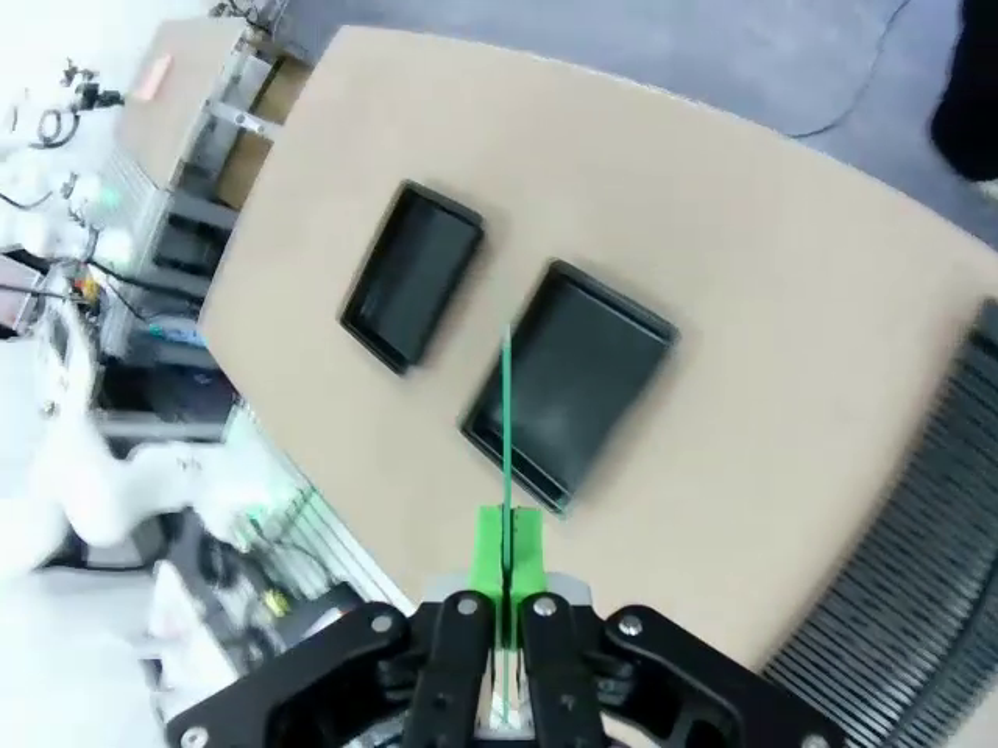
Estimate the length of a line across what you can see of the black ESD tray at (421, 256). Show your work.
Real span ≈ 18.8 cm
Edges: (371, 351), (448, 198)
Span in pixels = √((448 - 371)² + (351 - 198)²) = 171 px
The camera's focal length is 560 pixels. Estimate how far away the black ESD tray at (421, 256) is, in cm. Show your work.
Distance = focal length · real span / span in pixels = 560 · 18.8 / 171 = 61.6 cm
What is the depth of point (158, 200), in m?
1.48
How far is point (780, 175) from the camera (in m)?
0.42
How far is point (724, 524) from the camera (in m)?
0.42
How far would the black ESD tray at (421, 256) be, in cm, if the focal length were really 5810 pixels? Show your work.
Distance = focal length · real span / span in pixels = 5810 · 18.8 / 171 = 638.8 cm
